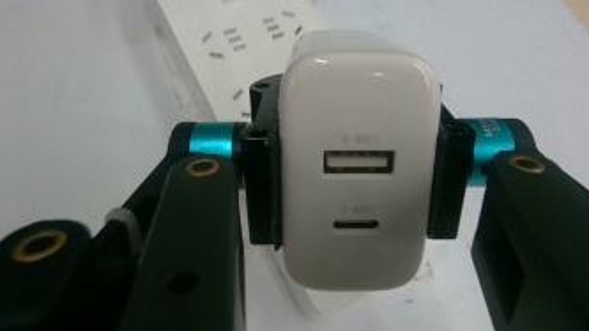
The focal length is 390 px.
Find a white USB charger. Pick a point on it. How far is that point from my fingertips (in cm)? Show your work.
Where the fingertips would meet: pixel (341, 149), depth ≈ 11.2 cm
White USB charger: pixel (352, 92), depth ≈ 8.1 cm
Forward = object depth - fingertip depth = 8.1 - 11.2 = -3.1 cm
Right of the fingertips ≈ 0.0 cm
Down from the fingertips ≈ -1.4 cm
Total distance = √(forward² + right² + down²) = √((-3.1)² + 0.0² + (-1.4)²) = 3.4 cm
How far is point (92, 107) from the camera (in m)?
0.22
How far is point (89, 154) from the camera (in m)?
0.21
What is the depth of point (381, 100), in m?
0.08
